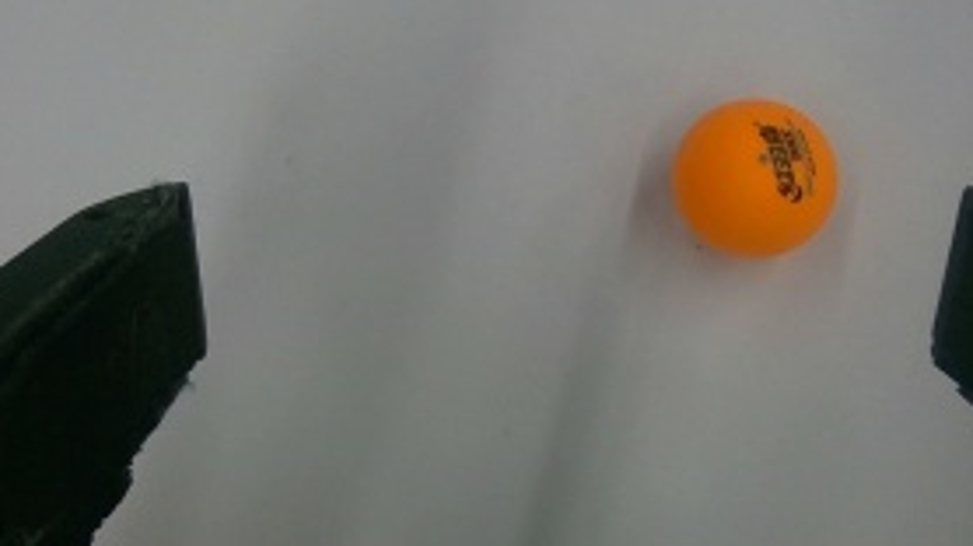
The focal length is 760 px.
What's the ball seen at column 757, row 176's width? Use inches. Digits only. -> 1.5
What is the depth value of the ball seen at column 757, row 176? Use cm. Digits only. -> 17.7
